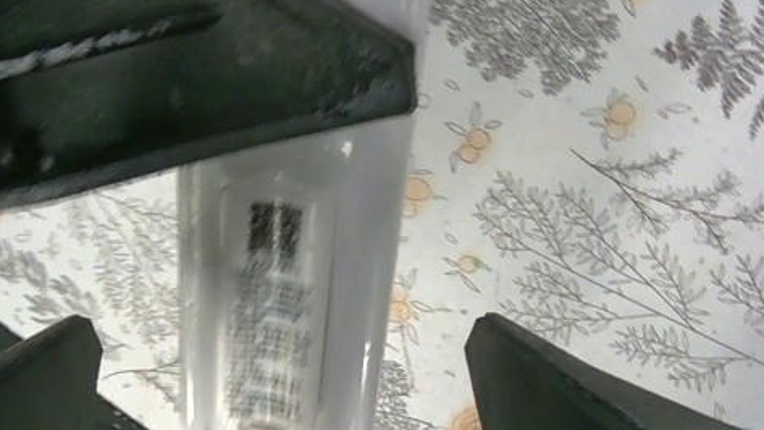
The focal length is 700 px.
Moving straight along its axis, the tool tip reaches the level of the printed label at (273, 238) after 11 millimeters.
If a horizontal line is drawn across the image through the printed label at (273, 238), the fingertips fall below it.
